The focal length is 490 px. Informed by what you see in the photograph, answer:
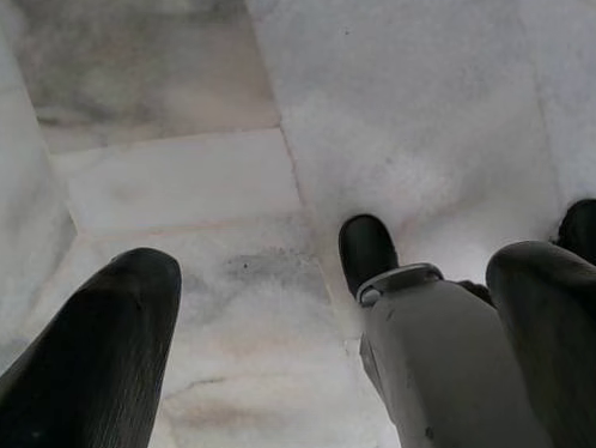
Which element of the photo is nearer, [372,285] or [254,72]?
[372,285]

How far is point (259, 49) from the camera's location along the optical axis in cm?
60.9

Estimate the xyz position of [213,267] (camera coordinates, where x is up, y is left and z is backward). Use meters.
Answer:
(-0.058, 0.110, -0.638)

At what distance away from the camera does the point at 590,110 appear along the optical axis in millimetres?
597

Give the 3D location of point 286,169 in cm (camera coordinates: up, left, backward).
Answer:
(6.8, 1.4, -61.9)

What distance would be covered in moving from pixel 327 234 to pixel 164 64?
0.297 m

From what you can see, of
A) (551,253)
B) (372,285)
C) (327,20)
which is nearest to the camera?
(551,253)

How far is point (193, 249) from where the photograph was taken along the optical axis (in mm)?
638

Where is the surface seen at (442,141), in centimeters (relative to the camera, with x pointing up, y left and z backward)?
(10.2, -18.0, -60.8)

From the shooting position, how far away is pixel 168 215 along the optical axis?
63.6 cm

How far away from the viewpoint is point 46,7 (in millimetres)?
628

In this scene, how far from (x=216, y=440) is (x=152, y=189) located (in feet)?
1.157

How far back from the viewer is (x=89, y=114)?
634 millimetres

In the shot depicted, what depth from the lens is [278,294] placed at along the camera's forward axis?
0.636 m

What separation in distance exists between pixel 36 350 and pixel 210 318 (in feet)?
1.955

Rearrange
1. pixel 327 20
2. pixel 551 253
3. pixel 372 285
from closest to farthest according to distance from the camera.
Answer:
pixel 551 253
pixel 372 285
pixel 327 20

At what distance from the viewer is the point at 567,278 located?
0.080 meters

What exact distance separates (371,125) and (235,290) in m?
0.275

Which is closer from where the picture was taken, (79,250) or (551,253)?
(551,253)

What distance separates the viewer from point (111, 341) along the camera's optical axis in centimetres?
7.0

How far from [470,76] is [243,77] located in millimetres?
281

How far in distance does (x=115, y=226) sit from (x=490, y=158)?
1.607 ft

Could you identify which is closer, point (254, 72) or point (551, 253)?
point (551, 253)
